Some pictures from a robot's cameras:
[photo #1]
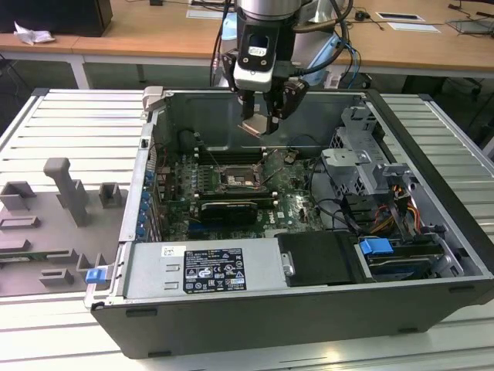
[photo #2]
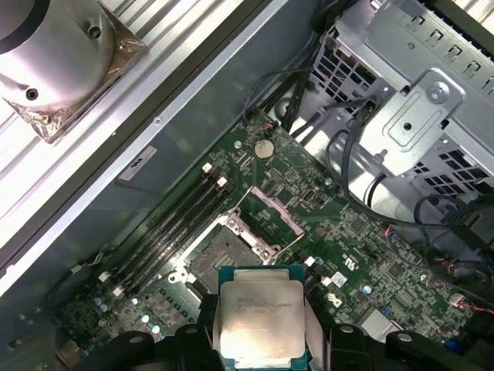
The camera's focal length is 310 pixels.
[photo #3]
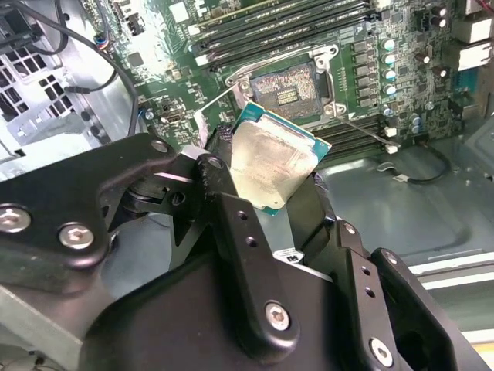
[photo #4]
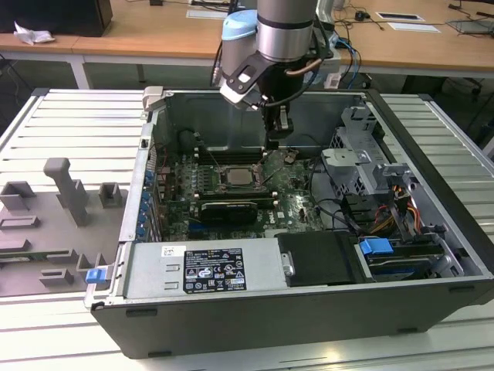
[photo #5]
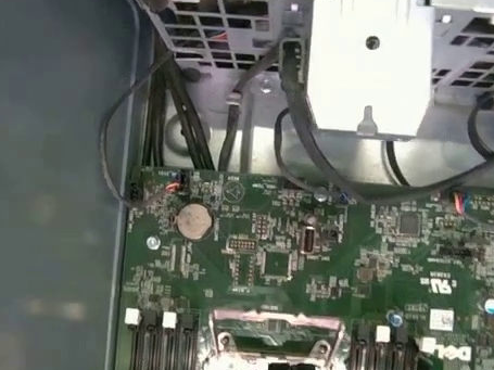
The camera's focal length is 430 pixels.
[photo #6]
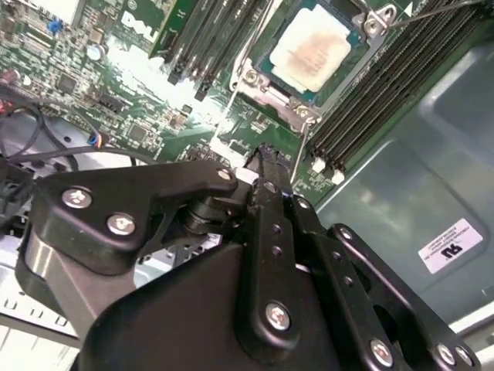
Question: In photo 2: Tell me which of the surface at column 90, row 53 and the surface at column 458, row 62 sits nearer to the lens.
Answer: The surface at column 458, row 62

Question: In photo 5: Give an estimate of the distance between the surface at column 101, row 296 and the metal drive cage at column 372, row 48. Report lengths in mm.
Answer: 180 millimetres

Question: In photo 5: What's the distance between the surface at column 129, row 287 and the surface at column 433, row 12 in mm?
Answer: 206 millimetres

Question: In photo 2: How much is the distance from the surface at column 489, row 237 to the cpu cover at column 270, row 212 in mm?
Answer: 182 millimetres

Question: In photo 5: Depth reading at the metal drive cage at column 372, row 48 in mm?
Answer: 174 millimetres

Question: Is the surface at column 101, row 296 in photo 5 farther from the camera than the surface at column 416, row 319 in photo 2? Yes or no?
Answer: No

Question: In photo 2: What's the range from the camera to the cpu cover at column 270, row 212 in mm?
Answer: 315 millimetres

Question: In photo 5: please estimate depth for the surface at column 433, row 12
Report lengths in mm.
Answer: 171 millimetres

